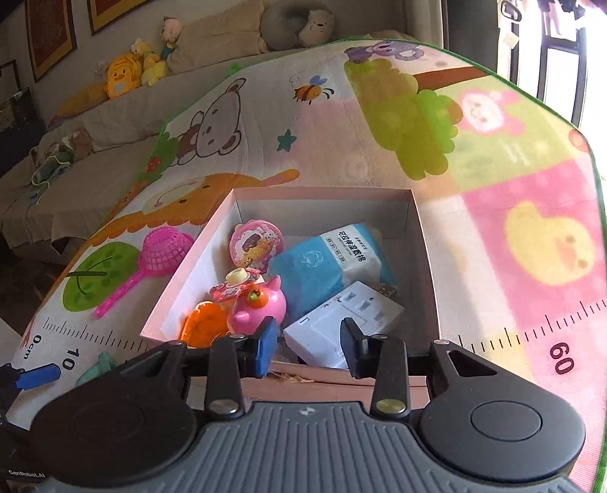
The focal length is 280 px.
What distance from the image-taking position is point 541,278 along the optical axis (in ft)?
0.717

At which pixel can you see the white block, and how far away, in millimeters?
(320,330), 188 millimeters

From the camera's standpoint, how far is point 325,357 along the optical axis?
17.1cm

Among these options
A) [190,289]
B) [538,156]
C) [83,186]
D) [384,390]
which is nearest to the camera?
[384,390]

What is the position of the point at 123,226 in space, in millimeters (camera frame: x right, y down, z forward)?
(-312, -49, 407)

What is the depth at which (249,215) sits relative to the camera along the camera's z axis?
31.3 cm

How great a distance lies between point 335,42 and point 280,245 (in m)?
0.580

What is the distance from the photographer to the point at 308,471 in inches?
1.52

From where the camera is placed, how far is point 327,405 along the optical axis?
57 mm

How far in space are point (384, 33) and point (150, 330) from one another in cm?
84.6

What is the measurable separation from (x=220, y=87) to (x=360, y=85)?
16.37 inches

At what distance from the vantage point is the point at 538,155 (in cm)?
27.5

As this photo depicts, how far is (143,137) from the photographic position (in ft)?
3.903

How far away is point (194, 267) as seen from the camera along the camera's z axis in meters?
0.235

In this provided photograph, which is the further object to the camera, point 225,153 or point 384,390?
point 225,153

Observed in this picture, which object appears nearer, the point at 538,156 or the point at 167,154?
the point at 538,156

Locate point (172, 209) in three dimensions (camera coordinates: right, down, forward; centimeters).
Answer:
(-22.0, -7.5, 42.4)

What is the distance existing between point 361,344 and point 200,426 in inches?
2.51
